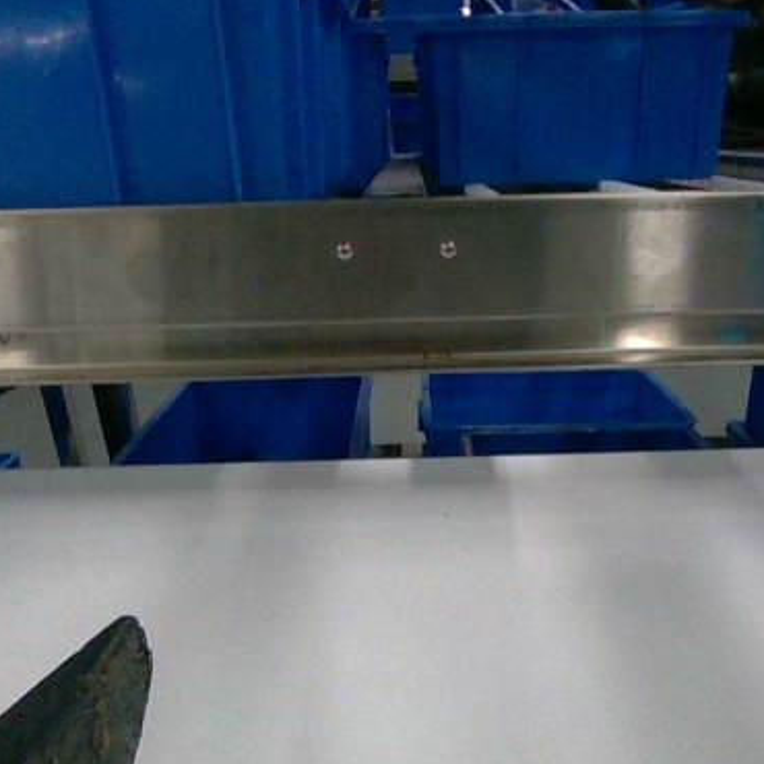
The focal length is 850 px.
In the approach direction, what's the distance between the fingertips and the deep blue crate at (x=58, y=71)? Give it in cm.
~39.5 cm
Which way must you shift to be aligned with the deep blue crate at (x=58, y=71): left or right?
left
